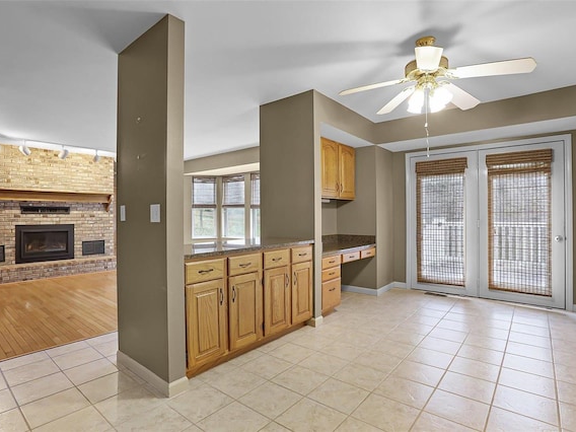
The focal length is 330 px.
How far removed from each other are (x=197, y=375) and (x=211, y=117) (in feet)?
10.2

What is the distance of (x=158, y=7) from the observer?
2068 millimetres

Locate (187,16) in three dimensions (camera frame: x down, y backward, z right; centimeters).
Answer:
(-132, -217, -67)

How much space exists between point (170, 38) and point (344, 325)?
3.05 metres

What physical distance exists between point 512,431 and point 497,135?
3.50 m

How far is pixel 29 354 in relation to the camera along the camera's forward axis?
2.79 metres

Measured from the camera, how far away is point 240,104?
3873 millimetres

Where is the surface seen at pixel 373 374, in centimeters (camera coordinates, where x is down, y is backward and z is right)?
(118, -247, 63)

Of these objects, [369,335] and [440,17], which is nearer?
[440,17]

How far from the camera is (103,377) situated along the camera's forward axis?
241cm

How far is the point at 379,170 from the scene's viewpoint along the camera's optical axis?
489cm

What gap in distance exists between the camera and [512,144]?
14.3ft

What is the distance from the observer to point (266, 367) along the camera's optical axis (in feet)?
8.48

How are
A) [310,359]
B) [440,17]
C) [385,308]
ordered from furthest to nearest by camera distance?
[385,308]
[310,359]
[440,17]

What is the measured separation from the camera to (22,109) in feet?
12.6

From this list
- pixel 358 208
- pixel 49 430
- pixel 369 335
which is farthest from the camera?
pixel 358 208

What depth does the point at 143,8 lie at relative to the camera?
81.6 inches

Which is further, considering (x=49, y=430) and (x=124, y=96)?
(x=124, y=96)

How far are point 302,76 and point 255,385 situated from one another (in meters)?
2.66

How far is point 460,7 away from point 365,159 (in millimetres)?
2807

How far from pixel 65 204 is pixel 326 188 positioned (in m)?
5.30

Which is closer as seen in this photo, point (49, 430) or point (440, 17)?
point (49, 430)

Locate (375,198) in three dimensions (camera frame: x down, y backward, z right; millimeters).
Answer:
(-255, -4809, 1257)
